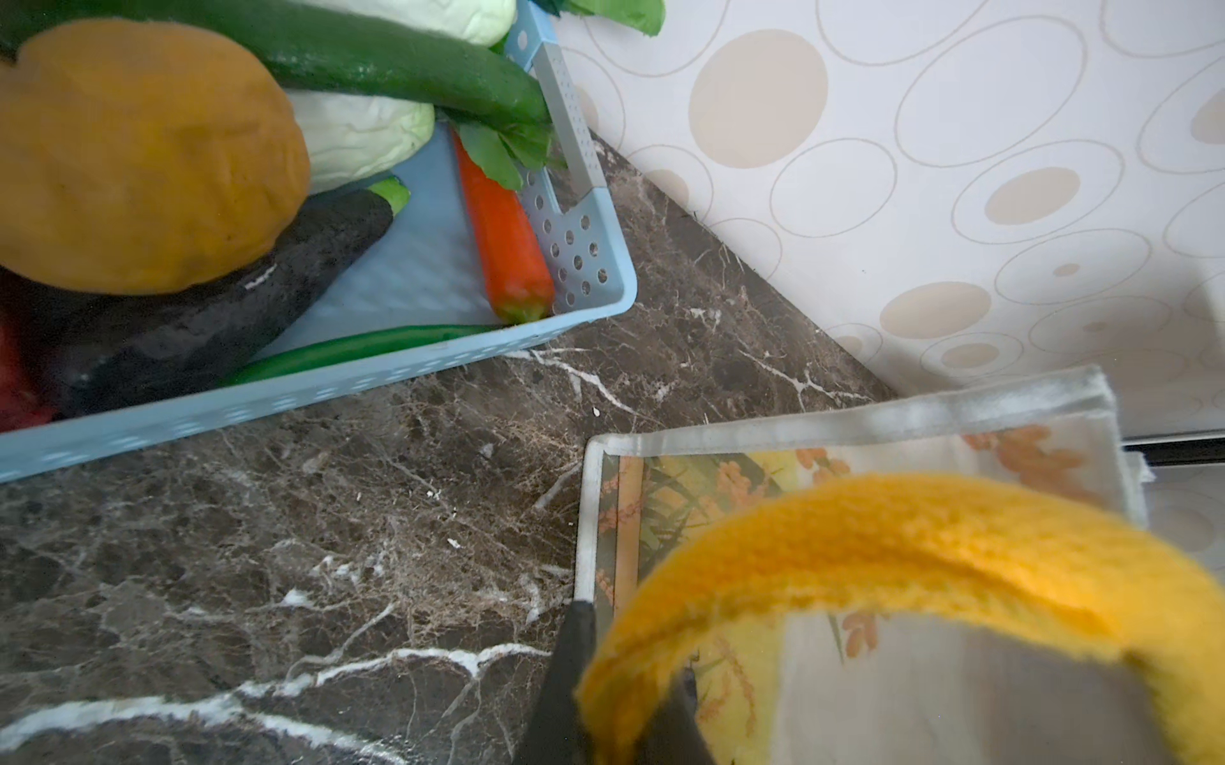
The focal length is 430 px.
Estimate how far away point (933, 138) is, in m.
0.34
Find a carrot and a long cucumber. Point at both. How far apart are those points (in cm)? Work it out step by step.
Carrot: at (517, 277), depth ≈ 23.6 cm
Long cucumber: at (321, 49), depth ≈ 16.9 cm
Gap in the image plane ≈ 9.4 cm
Depth gap = 23.6 - 16.9 = 6.7 cm
Distance = sqrt(gap in the image plane^2 + depth gap^2) = sqrt(9.4^2 + 6.7^2) = 11.5 cm
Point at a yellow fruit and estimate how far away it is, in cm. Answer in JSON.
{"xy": [155, 166], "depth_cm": 11.7}
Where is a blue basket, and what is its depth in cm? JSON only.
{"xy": [415, 282], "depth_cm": 23.9}
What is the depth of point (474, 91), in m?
0.21
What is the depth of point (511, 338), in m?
0.18
